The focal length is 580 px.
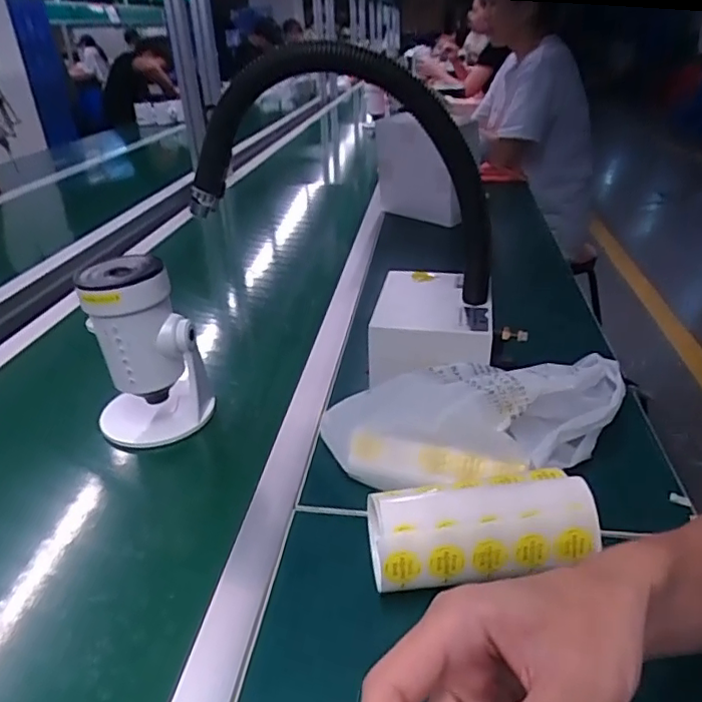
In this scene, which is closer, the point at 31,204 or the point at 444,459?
the point at 444,459

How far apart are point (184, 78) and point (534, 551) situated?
1.400m

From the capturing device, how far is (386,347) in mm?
597

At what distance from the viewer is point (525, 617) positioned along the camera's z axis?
0.705 ft

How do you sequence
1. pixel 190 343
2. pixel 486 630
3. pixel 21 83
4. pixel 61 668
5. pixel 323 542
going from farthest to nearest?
1. pixel 21 83
2. pixel 190 343
3. pixel 323 542
4. pixel 61 668
5. pixel 486 630

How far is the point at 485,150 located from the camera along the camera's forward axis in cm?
123.8

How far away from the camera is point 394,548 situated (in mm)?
413

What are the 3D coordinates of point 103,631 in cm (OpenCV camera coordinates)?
(-17.9, 20.3, 42.1)

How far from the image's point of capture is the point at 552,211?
54.94 inches

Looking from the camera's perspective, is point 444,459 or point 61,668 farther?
point 444,459

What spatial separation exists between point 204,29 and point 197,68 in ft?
0.301

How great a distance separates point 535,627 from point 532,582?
0.022 meters

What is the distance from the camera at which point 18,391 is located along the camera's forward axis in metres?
0.703

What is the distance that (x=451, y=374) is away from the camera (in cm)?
58.9

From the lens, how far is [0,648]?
0.411 metres

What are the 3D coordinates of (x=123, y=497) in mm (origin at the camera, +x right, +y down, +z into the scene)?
(-212, 137, 544)

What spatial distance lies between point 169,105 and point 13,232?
2.356 feet

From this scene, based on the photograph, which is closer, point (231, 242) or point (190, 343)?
point (190, 343)

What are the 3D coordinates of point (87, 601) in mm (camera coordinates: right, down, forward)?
(-202, 192, 445)

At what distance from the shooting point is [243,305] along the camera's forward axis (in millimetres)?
1853

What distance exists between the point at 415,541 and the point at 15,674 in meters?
0.286

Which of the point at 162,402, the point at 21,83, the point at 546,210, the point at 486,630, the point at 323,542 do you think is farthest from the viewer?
the point at 21,83

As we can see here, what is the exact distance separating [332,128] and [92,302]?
2101 mm
